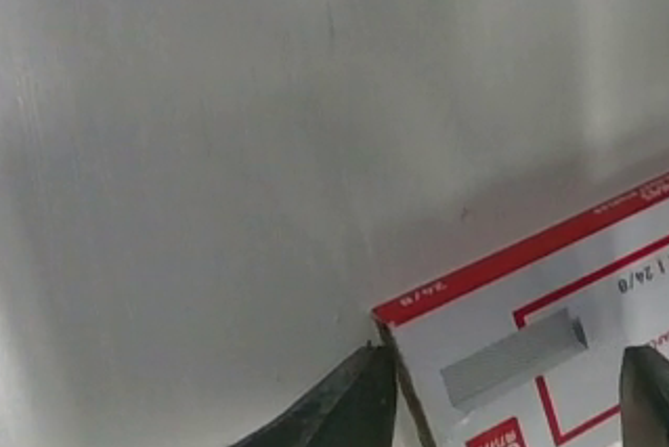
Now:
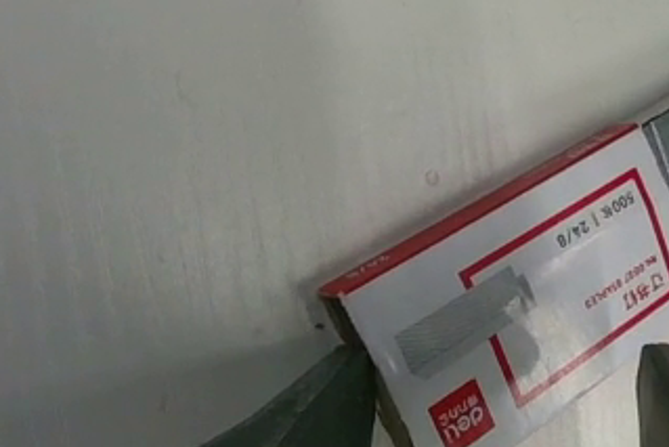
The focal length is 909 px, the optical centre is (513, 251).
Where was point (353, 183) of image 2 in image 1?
[417, 215]
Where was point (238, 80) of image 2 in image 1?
[306, 111]
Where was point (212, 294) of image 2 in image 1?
[268, 323]
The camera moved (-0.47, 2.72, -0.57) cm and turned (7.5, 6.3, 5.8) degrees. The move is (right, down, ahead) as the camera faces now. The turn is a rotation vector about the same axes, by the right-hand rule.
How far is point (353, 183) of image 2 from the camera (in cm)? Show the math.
Match in image 1: (417, 215)
Lens distortion: small
Corrected for the turn = (417, 215) rotated by (-7.5, -6.3, -5.8) degrees = (317, 350)
Disparity in y = 350 - 183 = 167 px
Pixels from centre = 350 - 251 = 99 px
Depth = (focal length · move down - pixels from centre · move ahead) / disparity = (909 · 2.72 - 99 · (-0.57)) / 167 = (2472.48 - (-56.43)) / 167 = 2528.91 / 167 = 15.1 cm
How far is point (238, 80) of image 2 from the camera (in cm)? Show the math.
Match in image 1: (306, 111)
Lens distortion: small
Corrected for the turn = (306, 111) rotated by (-7.5, -6.3, -5.8) degrees = (193, 256)
Disparity in y = 256 - 80 = 176 px
Pixels from centre = 256 - 251 = 5 px
Depth = (focal length · move down - pixels from centre · move ahead) / disparity = (909 · 2.72 - 5 · (-0.57)) / 176 = (2472.48 - (-2.85)) / 176 = 2475.33 / 176 = 14.1 cm
